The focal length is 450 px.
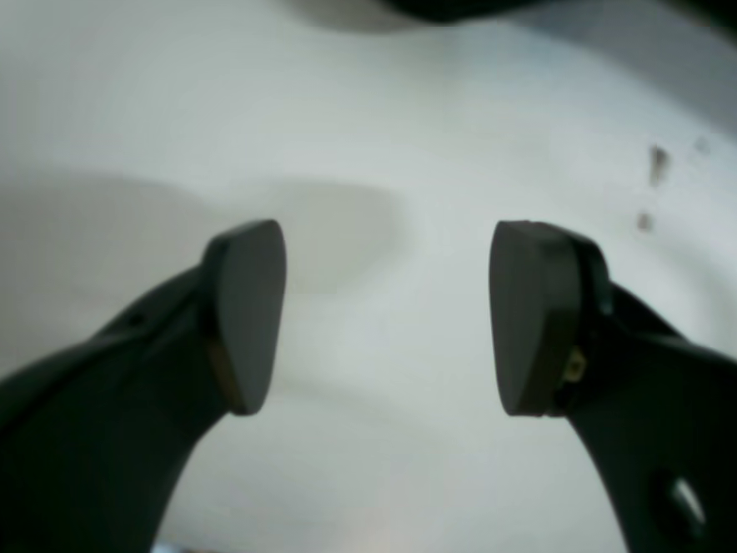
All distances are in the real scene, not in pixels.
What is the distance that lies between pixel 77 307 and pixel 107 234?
44 millimetres

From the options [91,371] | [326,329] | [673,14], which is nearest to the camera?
[91,371]

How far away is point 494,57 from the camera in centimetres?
12.5

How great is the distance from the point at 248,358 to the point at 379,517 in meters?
0.144

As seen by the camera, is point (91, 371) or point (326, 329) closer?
point (91, 371)

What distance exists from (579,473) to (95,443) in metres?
0.165

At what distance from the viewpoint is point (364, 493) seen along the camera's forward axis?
20.0cm

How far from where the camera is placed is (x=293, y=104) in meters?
0.147

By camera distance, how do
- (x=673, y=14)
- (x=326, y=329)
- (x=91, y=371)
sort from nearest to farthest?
(x=91, y=371), (x=673, y=14), (x=326, y=329)

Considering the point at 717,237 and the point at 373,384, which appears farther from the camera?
the point at 373,384

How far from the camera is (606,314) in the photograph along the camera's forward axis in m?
0.074

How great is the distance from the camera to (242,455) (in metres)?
0.212

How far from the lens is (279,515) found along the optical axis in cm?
21.8

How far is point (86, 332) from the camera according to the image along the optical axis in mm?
214

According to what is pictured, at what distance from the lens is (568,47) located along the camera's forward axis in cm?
11.9

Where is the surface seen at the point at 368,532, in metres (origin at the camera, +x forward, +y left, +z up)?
(0.207, -0.001, -0.118)

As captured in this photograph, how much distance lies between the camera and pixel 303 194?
15.7cm

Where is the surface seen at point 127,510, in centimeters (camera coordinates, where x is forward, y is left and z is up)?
(7.1, 3.6, -3.6)

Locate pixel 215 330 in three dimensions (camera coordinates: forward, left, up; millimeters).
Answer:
(83, 27, -10)

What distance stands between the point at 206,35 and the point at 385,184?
73 mm

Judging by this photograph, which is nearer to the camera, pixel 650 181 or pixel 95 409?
pixel 95 409

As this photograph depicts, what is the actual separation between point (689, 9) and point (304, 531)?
0.245 metres

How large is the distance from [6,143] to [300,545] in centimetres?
21.7
